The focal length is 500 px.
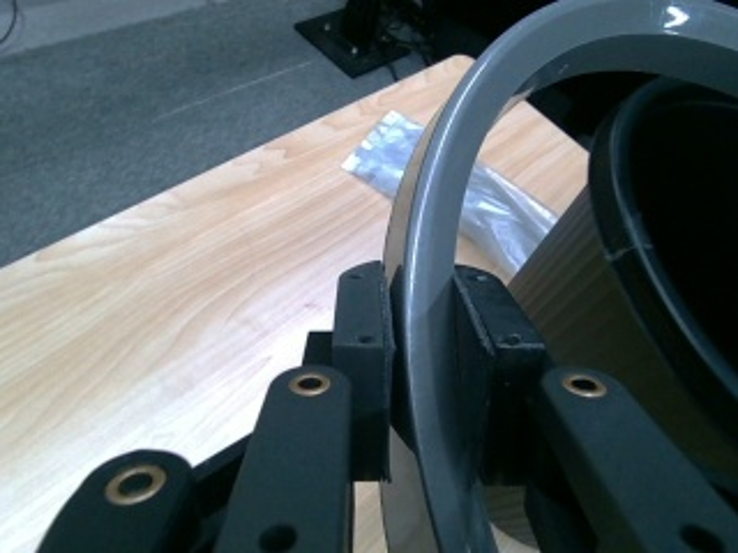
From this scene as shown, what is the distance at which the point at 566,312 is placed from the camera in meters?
0.24

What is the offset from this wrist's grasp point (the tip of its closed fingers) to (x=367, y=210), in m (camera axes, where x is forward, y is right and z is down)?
(0.400, -0.011, -0.075)

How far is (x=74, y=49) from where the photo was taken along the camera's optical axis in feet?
4.68

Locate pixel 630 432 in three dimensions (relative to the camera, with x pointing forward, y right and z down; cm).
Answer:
(6.0, 3.2, 1.9)

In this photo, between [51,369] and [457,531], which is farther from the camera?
[51,369]

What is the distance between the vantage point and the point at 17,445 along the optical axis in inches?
13.19

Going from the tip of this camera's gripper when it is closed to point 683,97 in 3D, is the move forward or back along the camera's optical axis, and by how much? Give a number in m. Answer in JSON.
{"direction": "forward", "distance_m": 0.156}

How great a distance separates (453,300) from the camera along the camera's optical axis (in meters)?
0.09

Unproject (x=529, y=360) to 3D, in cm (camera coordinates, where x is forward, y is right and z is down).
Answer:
(7.3, 2.4, 1.2)

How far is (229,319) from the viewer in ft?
1.37

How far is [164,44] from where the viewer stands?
1523 millimetres

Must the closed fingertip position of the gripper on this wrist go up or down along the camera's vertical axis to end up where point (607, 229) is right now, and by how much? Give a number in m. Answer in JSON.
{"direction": "up", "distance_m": 0.026}

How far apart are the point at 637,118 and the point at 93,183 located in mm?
1269

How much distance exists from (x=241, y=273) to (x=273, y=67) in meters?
1.32

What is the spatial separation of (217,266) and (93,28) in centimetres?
145.2

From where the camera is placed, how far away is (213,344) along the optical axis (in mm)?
403

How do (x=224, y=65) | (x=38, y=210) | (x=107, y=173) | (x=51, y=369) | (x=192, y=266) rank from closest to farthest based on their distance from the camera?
(x=51, y=369) → (x=192, y=266) → (x=38, y=210) → (x=107, y=173) → (x=224, y=65)

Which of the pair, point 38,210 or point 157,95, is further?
point 157,95

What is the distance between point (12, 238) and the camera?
1.10m

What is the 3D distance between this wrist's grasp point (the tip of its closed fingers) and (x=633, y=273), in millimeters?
111

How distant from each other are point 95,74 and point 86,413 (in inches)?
53.48

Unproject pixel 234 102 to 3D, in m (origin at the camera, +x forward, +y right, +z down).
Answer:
(1.459, -0.393, -0.508)

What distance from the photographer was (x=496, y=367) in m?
0.07

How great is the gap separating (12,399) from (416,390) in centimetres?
37.5

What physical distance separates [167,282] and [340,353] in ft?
1.26

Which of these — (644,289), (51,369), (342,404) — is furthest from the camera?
(51,369)

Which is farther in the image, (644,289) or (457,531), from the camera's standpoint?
(644,289)
